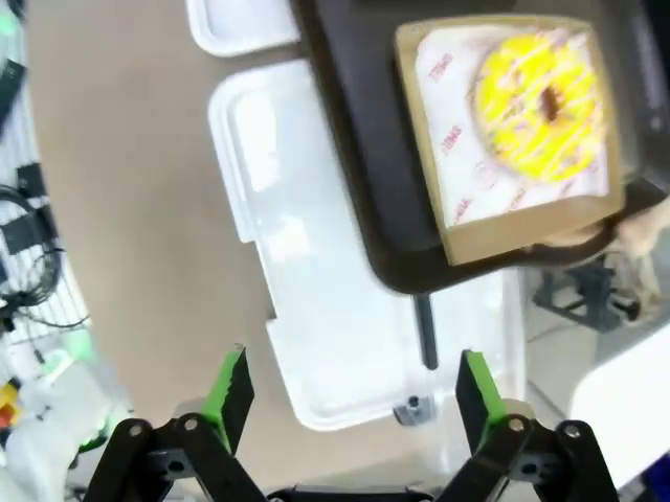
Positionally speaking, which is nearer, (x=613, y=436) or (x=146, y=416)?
(x=146, y=416)

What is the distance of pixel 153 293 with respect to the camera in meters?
0.437

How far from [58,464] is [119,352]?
22.7cm

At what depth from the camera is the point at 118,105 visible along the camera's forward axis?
1.217ft

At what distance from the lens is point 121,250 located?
1.371 feet

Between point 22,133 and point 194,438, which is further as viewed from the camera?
point 22,133

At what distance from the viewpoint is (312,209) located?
0.433 m

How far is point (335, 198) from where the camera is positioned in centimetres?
43.3

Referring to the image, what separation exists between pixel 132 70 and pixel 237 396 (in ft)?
1.366

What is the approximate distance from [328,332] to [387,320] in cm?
7.8

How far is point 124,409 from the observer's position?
2.089 feet

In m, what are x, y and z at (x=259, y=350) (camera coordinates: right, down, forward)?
(-0.099, 0.118, 0.477)

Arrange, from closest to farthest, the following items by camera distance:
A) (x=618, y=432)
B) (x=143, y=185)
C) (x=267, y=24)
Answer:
(x=267, y=24) < (x=143, y=185) < (x=618, y=432)

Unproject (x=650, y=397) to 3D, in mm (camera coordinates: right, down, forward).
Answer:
(784, 345, 666)

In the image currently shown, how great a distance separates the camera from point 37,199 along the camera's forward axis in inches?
19.58

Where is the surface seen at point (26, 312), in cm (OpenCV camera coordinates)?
(-58.7, 9.9, 54.7)

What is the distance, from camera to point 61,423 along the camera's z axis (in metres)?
0.456

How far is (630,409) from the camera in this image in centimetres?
65.8

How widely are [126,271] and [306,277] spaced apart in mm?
227

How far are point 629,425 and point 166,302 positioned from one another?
3.387 feet

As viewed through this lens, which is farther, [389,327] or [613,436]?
[613,436]

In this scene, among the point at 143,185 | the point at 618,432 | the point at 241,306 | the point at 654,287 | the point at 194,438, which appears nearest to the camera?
the point at 194,438

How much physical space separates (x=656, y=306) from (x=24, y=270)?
6.137 ft
